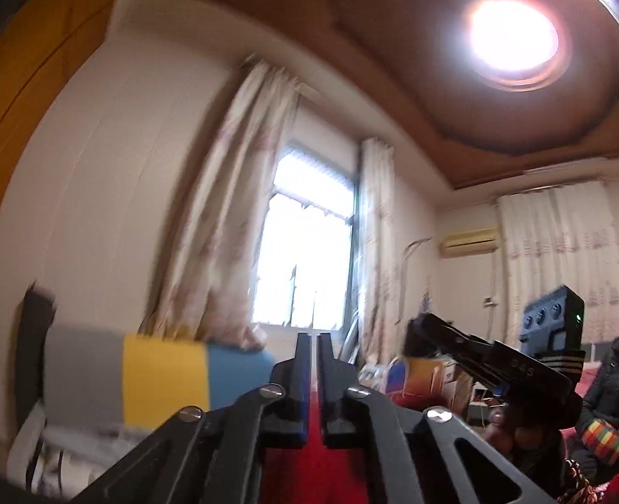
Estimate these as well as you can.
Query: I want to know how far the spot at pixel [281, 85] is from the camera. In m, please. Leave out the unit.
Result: 1.54
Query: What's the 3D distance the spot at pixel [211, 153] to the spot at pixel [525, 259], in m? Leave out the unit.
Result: 3.41
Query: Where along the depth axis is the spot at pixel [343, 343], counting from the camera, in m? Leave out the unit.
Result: 1.96
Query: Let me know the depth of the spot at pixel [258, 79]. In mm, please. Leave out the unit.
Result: 1447
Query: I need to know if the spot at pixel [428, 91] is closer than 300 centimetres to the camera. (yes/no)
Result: yes
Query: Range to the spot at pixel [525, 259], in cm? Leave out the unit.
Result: 238
